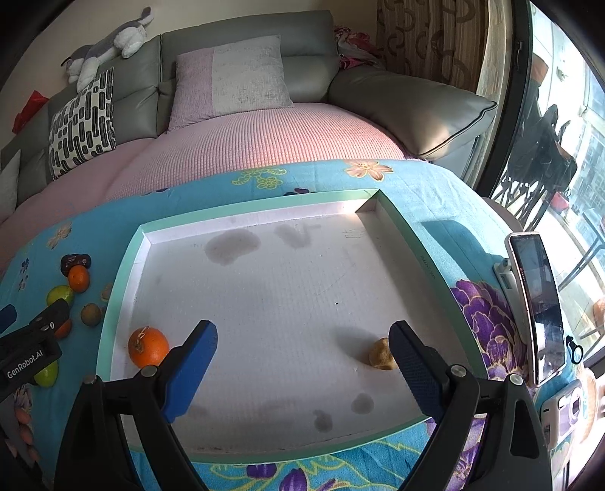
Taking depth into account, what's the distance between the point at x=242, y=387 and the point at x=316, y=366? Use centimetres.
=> 5.7 cm.
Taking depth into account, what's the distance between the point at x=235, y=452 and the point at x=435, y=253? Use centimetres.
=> 26.4 cm.
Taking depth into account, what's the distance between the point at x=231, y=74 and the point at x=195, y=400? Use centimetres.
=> 81.0 cm.
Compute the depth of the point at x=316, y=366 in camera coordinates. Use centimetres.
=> 15.9 cm.
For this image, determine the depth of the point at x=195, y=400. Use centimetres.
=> 13.8 cm.
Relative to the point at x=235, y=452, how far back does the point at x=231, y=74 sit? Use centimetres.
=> 41.9 cm.
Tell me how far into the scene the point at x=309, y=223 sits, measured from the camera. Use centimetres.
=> 26.2 cm.
